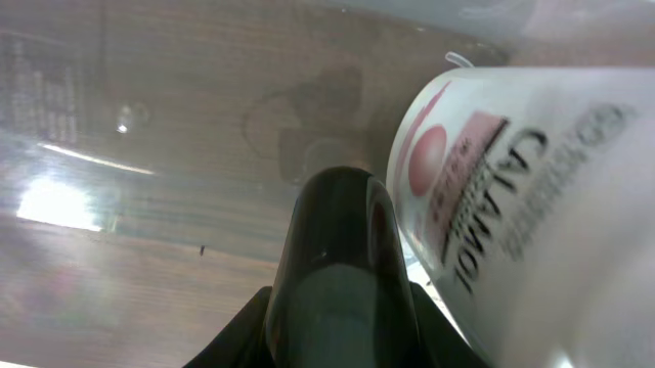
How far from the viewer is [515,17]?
12.3 cm

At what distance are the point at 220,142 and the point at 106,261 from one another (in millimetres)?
86

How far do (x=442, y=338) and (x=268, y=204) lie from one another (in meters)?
0.100

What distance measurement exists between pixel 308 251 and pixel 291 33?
9.0cm

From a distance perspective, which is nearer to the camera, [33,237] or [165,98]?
[165,98]

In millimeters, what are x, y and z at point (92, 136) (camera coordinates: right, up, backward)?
(-100, 20, -142)

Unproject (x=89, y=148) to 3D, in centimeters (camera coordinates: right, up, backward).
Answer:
(-10.2, 1.5, -14.3)

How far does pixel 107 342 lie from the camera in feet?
0.580

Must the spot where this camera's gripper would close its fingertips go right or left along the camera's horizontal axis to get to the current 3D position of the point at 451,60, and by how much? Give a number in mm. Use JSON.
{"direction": "right", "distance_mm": 50}

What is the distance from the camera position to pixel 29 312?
0.564 feet

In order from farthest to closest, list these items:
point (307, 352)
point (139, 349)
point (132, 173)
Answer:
point (139, 349), point (132, 173), point (307, 352)

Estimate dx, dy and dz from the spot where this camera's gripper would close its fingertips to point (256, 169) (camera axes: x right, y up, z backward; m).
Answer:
(-0.029, 0.041, -0.049)

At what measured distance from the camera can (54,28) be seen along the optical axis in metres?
0.129

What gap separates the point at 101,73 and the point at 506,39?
160mm

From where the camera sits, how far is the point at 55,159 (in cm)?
14.5

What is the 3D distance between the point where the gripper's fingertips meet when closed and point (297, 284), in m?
0.029

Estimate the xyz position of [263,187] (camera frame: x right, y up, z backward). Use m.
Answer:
(-0.027, -0.002, -0.147)

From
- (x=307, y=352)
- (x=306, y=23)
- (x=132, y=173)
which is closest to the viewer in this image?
(x=307, y=352)

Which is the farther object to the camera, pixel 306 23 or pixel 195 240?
pixel 195 240

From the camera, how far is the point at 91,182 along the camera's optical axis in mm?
148

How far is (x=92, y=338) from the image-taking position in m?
0.176

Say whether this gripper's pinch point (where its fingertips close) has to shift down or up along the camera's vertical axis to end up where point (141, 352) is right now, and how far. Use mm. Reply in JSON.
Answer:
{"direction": "down", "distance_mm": 57}

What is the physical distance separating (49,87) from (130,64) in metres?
0.037

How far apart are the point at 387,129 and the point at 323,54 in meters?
0.039

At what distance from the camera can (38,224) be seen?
0.155 metres

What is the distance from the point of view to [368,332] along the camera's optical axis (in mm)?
64

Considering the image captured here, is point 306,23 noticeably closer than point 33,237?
Yes
